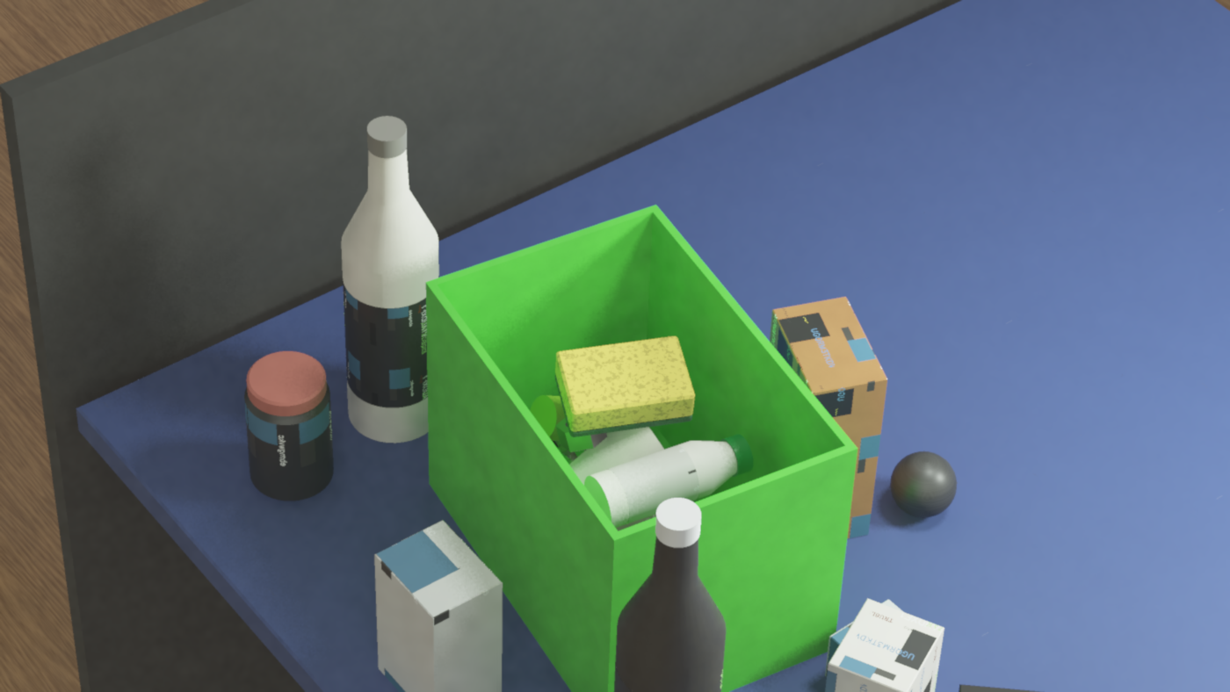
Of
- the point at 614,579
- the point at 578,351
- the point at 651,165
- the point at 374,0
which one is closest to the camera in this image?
the point at 614,579

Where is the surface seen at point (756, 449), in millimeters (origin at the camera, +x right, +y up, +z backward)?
(108, -79, -2418)

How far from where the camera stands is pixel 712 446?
93.18 inches

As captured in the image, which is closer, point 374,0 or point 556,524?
point 556,524

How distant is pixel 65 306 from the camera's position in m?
2.547

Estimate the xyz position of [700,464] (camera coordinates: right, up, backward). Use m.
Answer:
(0.064, -0.088, -2.352)

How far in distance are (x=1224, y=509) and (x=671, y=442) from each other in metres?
0.450

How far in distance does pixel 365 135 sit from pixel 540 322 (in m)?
0.284

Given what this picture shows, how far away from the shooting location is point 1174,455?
8.481 ft

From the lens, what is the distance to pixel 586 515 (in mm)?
2231

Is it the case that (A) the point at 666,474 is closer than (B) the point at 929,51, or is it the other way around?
(A) the point at 666,474

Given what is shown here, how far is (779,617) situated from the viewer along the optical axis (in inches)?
92.82

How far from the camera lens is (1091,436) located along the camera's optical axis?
2.598m

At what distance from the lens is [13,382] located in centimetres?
346.7

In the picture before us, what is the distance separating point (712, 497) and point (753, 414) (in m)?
0.184

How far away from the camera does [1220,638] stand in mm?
2441

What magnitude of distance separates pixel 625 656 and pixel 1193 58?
107.7 centimetres
